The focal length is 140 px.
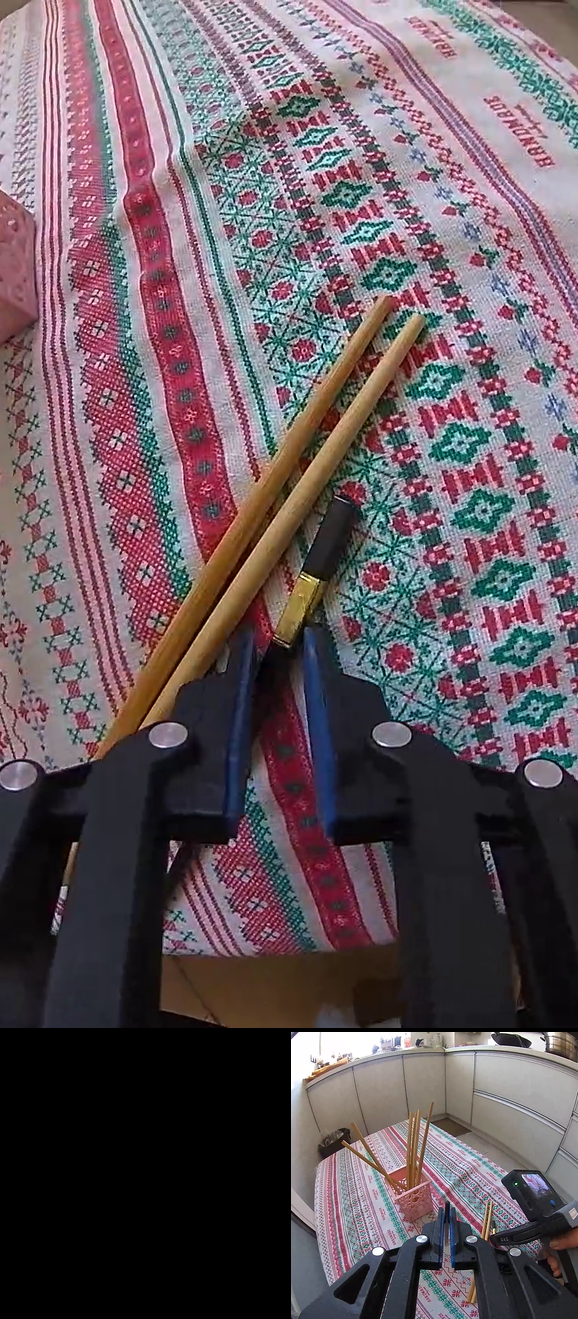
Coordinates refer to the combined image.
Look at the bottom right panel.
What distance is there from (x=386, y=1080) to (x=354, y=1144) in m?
0.674

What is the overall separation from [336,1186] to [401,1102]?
37.13 inches

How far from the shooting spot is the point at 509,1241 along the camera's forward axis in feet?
0.520

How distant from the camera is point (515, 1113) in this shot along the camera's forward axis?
68.9 centimetres

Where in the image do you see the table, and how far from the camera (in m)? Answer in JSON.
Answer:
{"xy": [346, 1211], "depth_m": 0.333}

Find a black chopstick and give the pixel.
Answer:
(447, 1224)

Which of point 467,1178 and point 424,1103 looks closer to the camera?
point 467,1178

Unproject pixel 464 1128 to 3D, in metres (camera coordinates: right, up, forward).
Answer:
(0.276, 0.440, 1.244)

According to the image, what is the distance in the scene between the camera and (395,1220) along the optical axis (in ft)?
1.019

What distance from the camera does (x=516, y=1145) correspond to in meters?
0.800

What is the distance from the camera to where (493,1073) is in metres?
0.662

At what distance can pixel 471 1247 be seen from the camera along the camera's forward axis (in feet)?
0.237

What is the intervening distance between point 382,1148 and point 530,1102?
79.5cm

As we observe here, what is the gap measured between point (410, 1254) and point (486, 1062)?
1054 millimetres

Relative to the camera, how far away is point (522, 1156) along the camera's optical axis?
0.795m

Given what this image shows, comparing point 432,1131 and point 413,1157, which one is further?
point 432,1131

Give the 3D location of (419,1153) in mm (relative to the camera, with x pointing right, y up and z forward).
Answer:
(-54, 76, 489)

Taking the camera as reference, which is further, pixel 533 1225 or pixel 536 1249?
pixel 536 1249

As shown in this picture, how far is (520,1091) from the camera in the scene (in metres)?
0.581

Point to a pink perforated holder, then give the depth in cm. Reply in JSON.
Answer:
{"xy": [415, 1198], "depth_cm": 26.4}

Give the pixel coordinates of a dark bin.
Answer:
(332, 1140)
